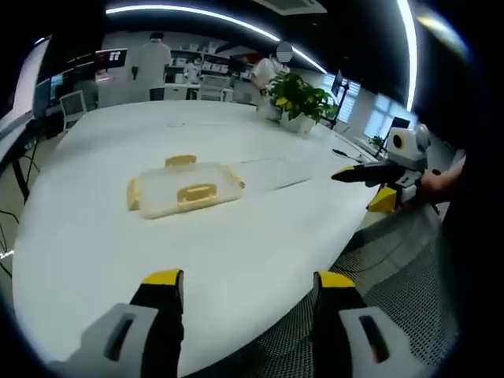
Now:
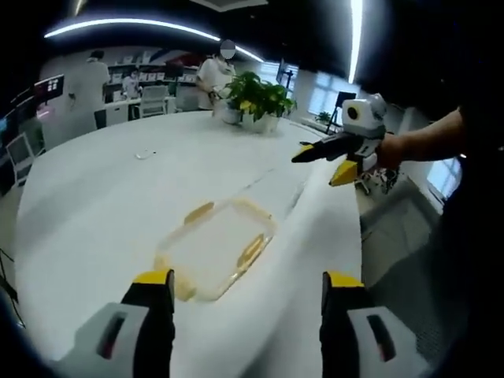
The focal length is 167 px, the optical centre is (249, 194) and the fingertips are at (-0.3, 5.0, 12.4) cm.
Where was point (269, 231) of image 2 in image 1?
[235, 194]
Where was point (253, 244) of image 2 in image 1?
[198, 187]
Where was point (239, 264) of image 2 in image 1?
[179, 199]
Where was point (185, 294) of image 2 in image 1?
[130, 202]
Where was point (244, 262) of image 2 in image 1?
[185, 200]
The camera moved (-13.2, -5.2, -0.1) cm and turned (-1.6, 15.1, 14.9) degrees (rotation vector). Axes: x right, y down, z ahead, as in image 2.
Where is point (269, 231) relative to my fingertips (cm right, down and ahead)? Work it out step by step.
In image 1: (235, 194)
Lens distortion: small
With the camera's turn undone = (235, 194) rotated by (1.6, -15.1, -14.9) degrees = (189, 199)
Disparity in x = 189 − 269 = -80 px
Pixels from centre = 189 − 249 = -60 px
Depth = (focal length × move right − pixels from centre × move ahead) ÷ disparity = (167 × (-13.2) − (-60) × (-0.1)) ÷ (-80) = (-2204.4 − 6) ÷ (-80) = -2210.4 ÷ (-80) = 27.6 cm
Right of the camera = (x − centre x) × depth ÷ focal length = (269 − 249) × 27.6 ÷ 167 = 3.3 cm
Down from the camera = (y − centre y) × depth ÷ focal length = (231 − 194) × 27.6 ÷ 167 = 6.1 cm
From the fingertips = (right, down, depth) − fingertips = (3.3, 6.1, 27.6) − (-0.3, 5.0, 12.4) = (3.6, 1.1, 15.2) cm
Is that point where the fingertips would close? no
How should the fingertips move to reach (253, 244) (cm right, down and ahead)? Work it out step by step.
In image 1: (198, 187)
Lens distortion: small
With the camera's turn undone = (198, 187) rotated by (1.6, -15.1, -14.9) degrees = (144, 202)
Disparity in x = 144 − 253 = -109 px
Pixels from centre = 144 − 249 = -105 px
Depth = (focal length × move right − pixels from centre × move ahead) ÷ disparity = (167 × (-13.2) − (-105) × (-0.1)) ÷ (-109) = (-2204.4 − 10.5) ÷ (-109) = -2214.9 ÷ (-109) = 20.3 cm
Right of the camera ≈ 0.4 cm
Down from the camera ≈ 6.3 cm
From the fingertips = (right, down, depth) − fingertips = (0.4, 6.3, 20.3) − (-0.3, 5.0, 12.4) = (0.7, 1.3, 7.9) cm
Is that point where the fingertips would close? no
